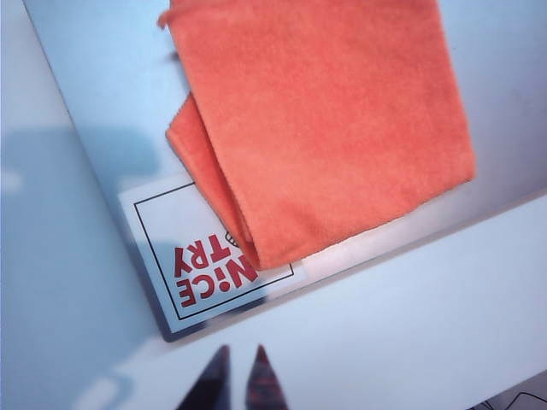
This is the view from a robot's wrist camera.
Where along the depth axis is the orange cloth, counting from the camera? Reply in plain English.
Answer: 230 millimetres from the camera.
